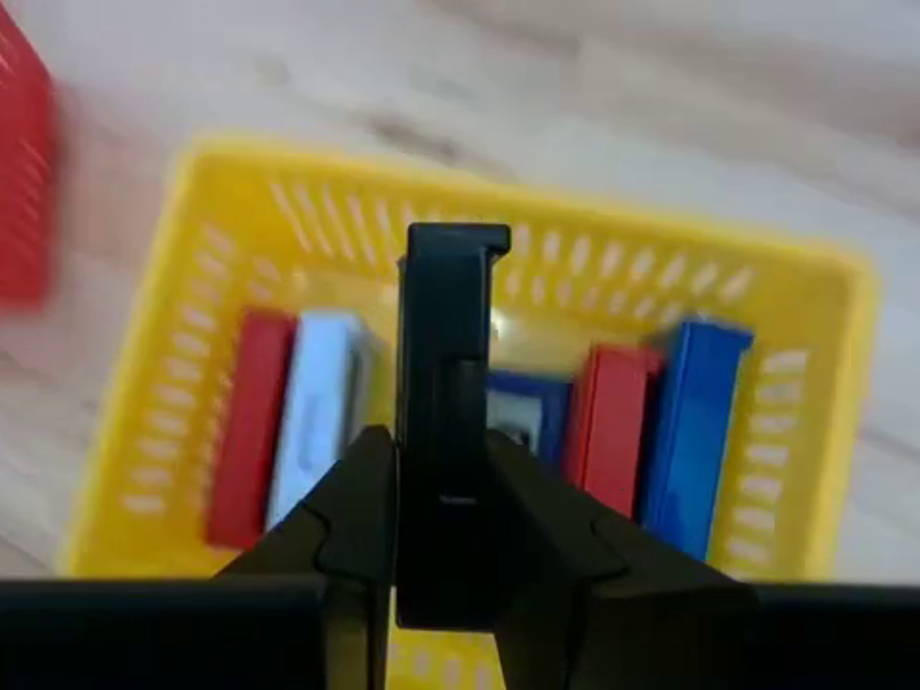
Could you tell me how long the red charger near (267,332) is in the real world?

Roughly 0.062 meters

How wide is the red charger near (267,332), so I know how far to open the claw?

Roughly 0.013 meters

How far away from the viewer does the red charger near (267,332) sit?

Roughly 0.165 meters

